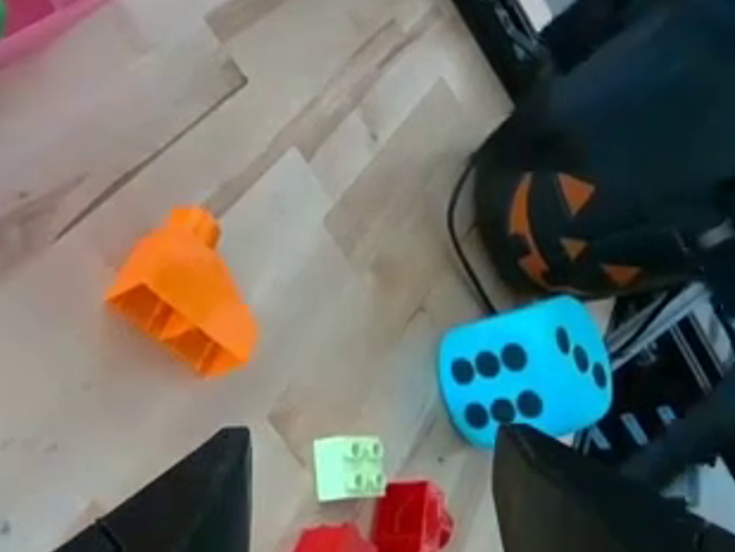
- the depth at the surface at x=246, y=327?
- Close to 34.8 centimetres.
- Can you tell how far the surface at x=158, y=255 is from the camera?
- I'd say 32.5 centimetres.
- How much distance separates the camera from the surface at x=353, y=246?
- About 47.4 centimetres from the camera.
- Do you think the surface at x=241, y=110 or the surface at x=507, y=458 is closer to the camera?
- The surface at x=507, y=458, by the look of it.
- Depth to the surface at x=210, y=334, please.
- Looks like 33.2 centimetres.
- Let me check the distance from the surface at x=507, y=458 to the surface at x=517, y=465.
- Estimated: 0.4 centimetres.
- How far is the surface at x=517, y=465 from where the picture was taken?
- Approximately 9.6 centimetres.
